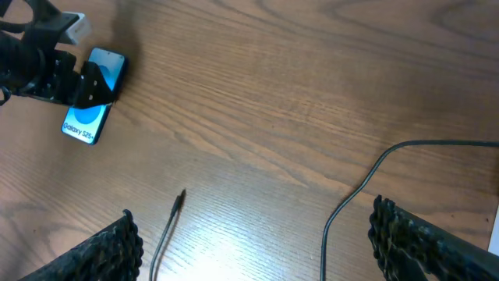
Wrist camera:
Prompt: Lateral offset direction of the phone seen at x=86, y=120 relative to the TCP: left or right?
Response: left

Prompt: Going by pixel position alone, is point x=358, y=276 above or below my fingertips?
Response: below

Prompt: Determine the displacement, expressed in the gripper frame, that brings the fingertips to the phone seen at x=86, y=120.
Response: 26.6cm left / 7.2cm down / 31.4cm forward

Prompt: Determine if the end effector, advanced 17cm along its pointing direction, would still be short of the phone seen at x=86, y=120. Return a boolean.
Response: true

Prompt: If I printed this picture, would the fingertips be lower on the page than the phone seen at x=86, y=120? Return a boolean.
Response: true

